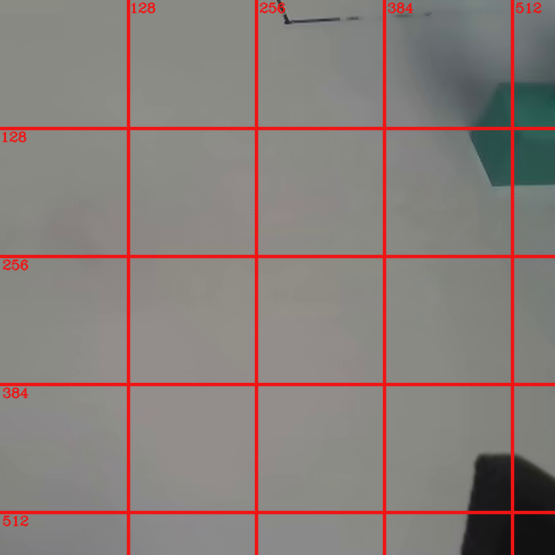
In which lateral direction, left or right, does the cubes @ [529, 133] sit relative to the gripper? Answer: right
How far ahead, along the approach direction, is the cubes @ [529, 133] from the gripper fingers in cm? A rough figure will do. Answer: about 34 centimetres
